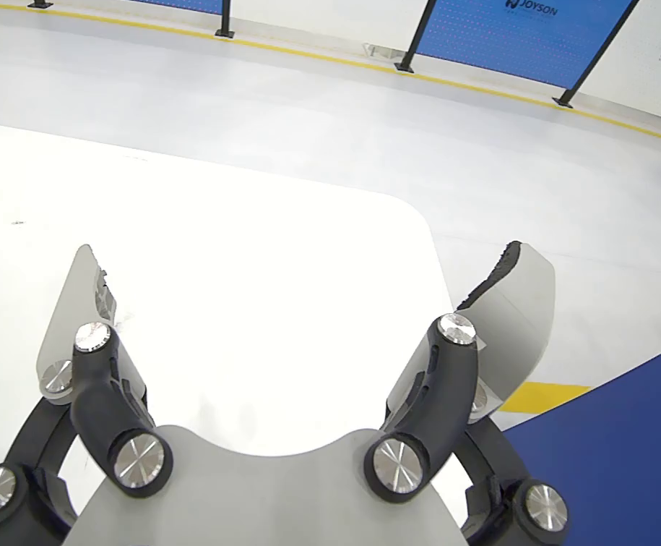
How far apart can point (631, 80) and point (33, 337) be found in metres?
3.887

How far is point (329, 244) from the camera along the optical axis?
36.6cm

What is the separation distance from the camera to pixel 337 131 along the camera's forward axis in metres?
1.760

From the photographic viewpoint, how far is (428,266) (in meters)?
0.378

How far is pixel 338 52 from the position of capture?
7.889 feet

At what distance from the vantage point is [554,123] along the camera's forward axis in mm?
2568

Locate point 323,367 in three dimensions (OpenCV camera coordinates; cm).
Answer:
(-0.8, 7.5, 28.8)

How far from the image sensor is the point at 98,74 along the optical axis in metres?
1.582

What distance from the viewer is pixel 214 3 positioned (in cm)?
202.7

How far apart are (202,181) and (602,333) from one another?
155.5 cm

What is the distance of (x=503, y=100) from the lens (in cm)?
259.7

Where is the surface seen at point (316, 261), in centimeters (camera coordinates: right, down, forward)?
(-1.6, -1.0, 34.9)

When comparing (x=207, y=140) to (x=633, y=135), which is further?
(x=633, y=135)

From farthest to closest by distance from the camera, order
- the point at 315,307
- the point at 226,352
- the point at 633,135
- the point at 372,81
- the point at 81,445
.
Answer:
the point at 633,135, the point at 372,81, the point at 315,307, the point at 226,352, the point at 81,445

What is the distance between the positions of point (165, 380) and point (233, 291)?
0.089m

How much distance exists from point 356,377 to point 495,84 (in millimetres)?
3154

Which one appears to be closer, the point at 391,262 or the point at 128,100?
the point at 391,262

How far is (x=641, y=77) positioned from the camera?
2645mm

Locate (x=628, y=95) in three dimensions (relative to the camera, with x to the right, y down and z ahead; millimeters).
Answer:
(2449, -1428, 2759)

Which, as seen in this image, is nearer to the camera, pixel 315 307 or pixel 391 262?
pixel 315 307

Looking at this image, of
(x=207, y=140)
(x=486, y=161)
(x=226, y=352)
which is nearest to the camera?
(x=226, y=352)

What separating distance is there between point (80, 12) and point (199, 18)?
2.798 ft

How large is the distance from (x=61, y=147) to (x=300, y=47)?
8.120 feet
